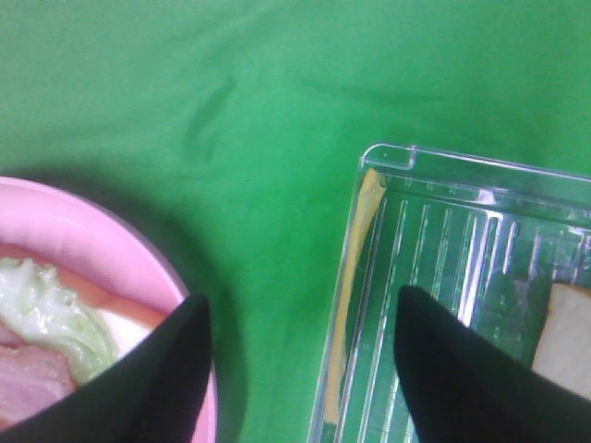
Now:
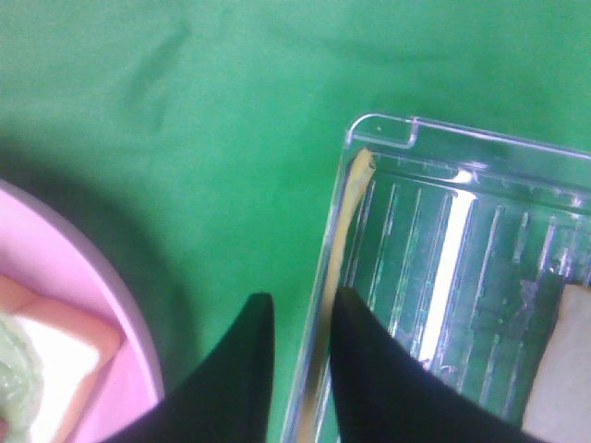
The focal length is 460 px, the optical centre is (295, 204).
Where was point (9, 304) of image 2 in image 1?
[93, 299]
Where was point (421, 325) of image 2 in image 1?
hidden
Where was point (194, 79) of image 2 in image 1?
[238, 120]
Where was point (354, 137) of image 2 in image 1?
[365, 161]
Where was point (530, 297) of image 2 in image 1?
[524, 295]
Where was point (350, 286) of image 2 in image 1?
[369, 287]
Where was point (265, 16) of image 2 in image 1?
[294, 69]
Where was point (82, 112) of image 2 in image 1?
[151, 148]
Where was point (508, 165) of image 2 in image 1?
[498, 184]
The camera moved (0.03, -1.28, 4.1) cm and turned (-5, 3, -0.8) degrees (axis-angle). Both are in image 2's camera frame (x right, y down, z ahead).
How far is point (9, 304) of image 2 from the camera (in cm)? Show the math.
Match in image 1: (93, 299)
Lens distortion: small
Corrected for the turn = (93, 299) rotated by (5, -3, 0.8) degrees = (66, 257)
Shift in x = 66 - 9 = 57 px
Pixels from centre = 66 - 295 = -229 px
Depth = (focal length · move right - pixels from centre · move ahead) / shift = (460 · 0.03 - (-229) · 4.1) / 57 = (13.8 - (-938.9)) / 57 = 952.7 / 57 = 16.7 cm
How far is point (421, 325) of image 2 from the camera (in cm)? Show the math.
Match in image 1: hidden, so can't triangulate
Depth by eye ≈ 19.6 cm
